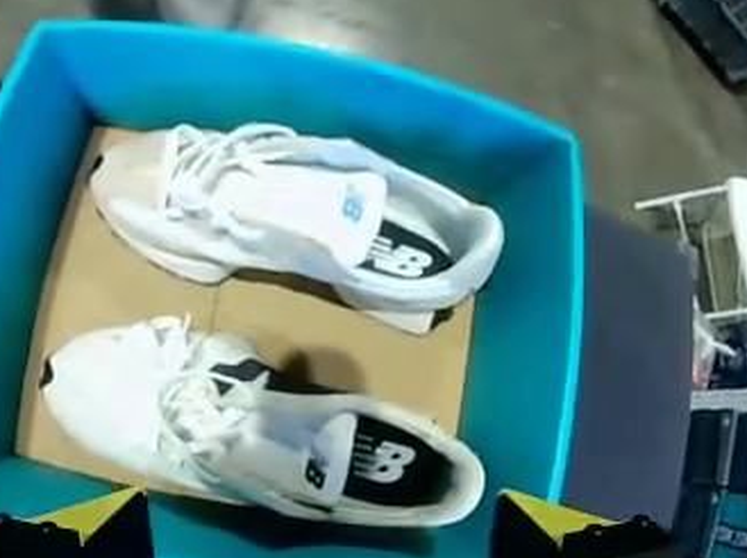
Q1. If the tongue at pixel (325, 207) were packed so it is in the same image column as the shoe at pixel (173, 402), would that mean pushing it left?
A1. yes

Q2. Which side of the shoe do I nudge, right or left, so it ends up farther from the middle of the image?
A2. right

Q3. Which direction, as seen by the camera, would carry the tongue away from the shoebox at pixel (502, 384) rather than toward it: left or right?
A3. left

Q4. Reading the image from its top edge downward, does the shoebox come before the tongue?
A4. no

